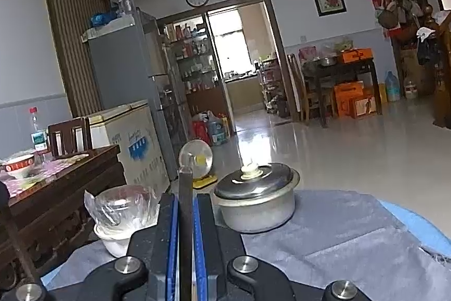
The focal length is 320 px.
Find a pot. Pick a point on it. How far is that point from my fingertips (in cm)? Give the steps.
Where the fingertips would meet: at (184, 206), depth: about 12.9 cm
Pot: at (254, 198), depth: about 65.9 cm
Ahead = object depth - fingertip depth = 65.9 - 12.9 = 53.0 cm
Right of the fingertips: about 15.6 cm
Down from the fingertips: about 13.6 cm
Total distance = sqrt(ahead^2 + right^2 + down^2) = sqrt(53.0^2 + 15.6^2 + 13.6^2) = 56.9 cm
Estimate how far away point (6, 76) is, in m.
2.03
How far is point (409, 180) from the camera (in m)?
1.76
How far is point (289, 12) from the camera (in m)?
4.49
